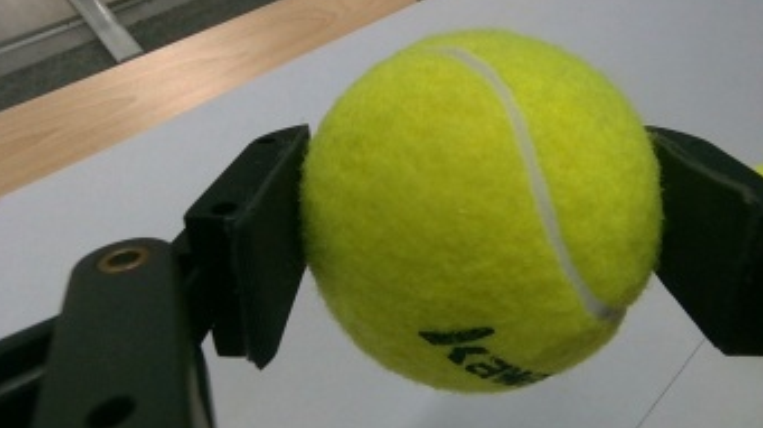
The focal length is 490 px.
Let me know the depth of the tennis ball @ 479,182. 2.3 inches or so.
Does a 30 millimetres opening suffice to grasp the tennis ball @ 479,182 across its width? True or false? False
